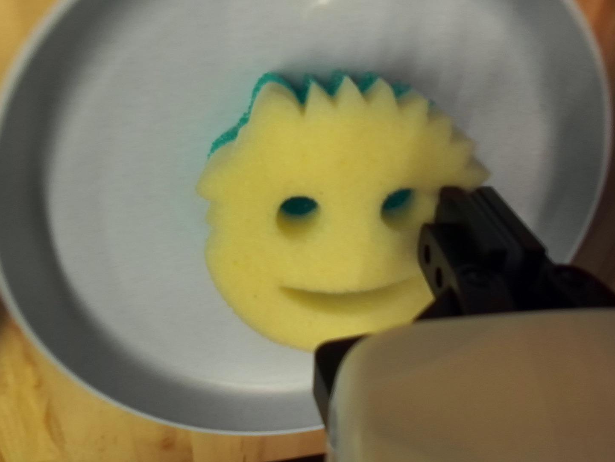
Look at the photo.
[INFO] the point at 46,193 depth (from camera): 16.5 centimeters.
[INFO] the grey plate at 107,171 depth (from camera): 16.8 centimeters.
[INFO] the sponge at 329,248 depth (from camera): 15.8 centimeters.
